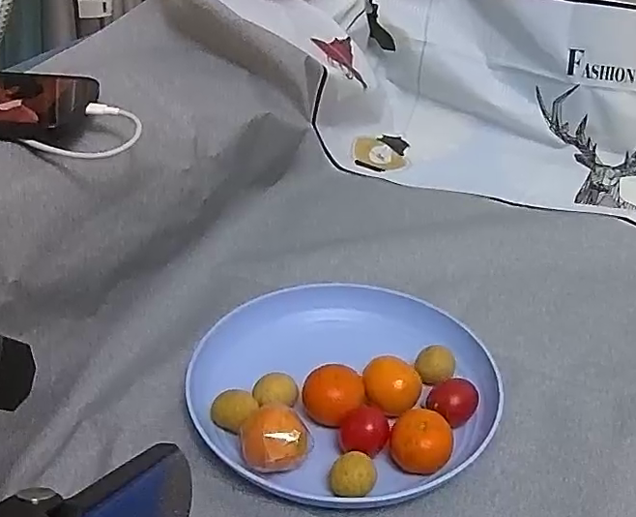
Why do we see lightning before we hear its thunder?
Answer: Light travels much faster through air than sound does.
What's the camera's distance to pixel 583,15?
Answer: about 67.1 cm
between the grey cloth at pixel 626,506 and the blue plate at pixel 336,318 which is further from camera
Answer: the blue plate
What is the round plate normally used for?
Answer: Holding or serving food
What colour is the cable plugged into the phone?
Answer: The cable is white.
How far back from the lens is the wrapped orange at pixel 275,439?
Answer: about 38.4 cm
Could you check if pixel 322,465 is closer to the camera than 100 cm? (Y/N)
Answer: Y
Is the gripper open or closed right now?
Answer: The gripper looks open, with a gap between the dark parts at the left edge.
